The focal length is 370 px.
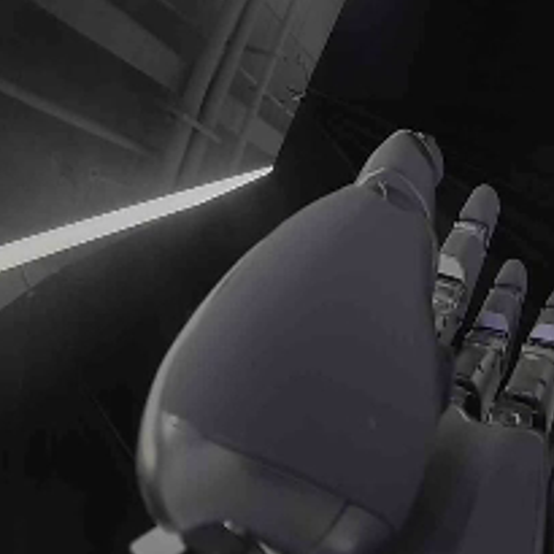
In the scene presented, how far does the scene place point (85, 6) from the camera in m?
1.74

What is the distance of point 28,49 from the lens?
1661mm

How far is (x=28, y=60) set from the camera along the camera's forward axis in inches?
66.24

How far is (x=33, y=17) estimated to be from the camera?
160.8 cm
